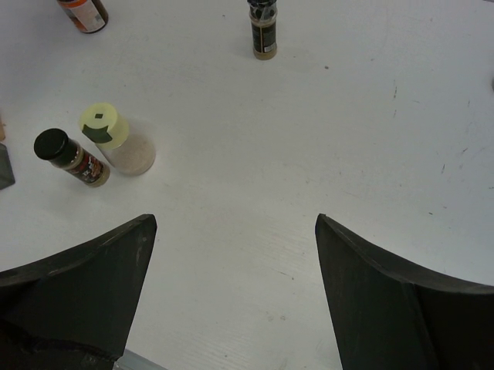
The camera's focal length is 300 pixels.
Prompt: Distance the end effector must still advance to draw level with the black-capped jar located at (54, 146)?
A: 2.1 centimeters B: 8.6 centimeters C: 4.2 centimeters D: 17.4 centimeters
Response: D

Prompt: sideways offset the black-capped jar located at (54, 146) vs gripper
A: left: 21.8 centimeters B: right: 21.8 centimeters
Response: A

